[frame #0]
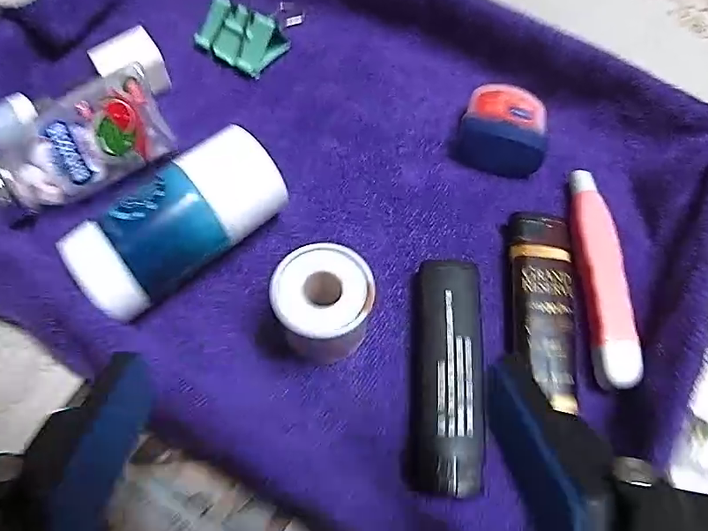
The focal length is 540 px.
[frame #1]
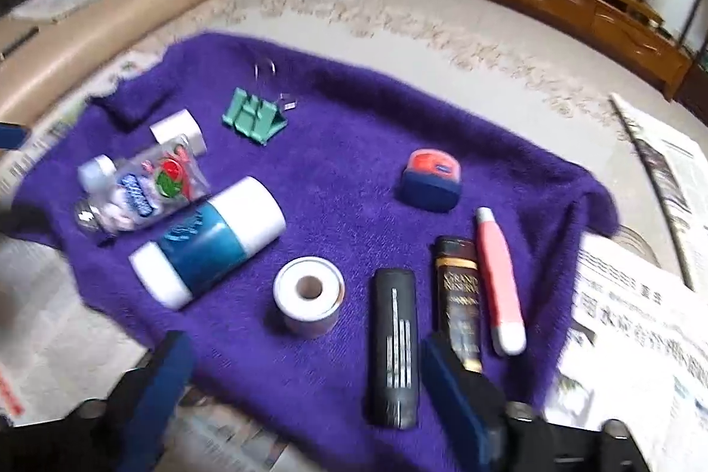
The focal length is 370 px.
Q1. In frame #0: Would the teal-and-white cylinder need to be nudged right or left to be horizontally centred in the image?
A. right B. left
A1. A. right

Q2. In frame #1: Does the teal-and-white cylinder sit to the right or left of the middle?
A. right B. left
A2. B. left

